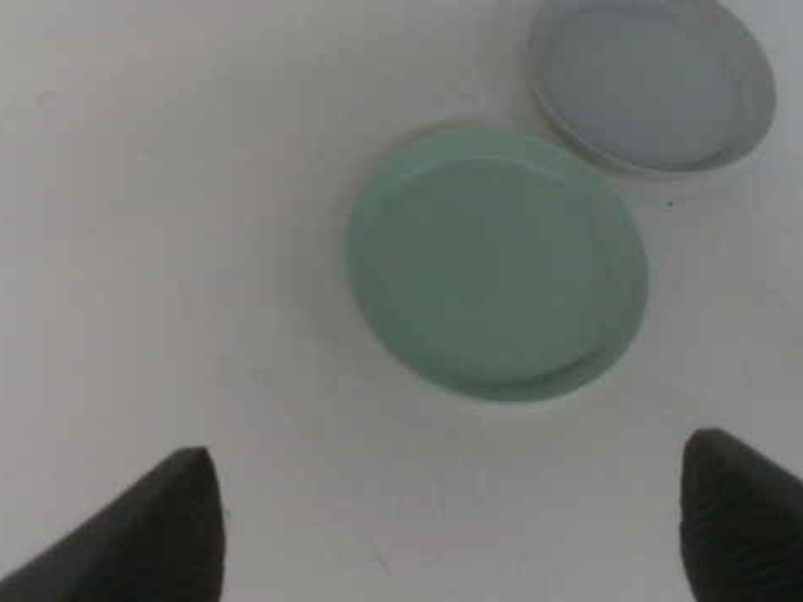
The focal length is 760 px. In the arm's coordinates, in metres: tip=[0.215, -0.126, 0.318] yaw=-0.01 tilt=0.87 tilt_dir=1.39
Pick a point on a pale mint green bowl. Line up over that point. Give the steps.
Pale mint green bowl: at (496, 261)
Spot straight below the gripper: below the image
Offset right in the image ≈ 0.090 m
Offset up in the image ≈ 0.212 m
Image right, in the arm's axes = (cos(yaw), sin(yaw)) = (cos(-0.01), sin(-0.01)) = (1.000, -0.010)
Image up, in the arm's axes = (-sin(yaw), cos(yaw)) = (0.010, 1.000)
Move = offset right · image right + offset up · image up = 0.090 · (1.000, -0.010) + 0.212 · (0.010, 1.000) = (0.092, 0.211) m
Target = tip + move = (0.215, -0.126) + (0.092, 0.211) = (0.307, 0.085) m
Length of the move = √(0.092² + 0.211²) = 0.230 m
Lined up before the move (within 0.02 m)? 0.230 ≥ 0.02, so no
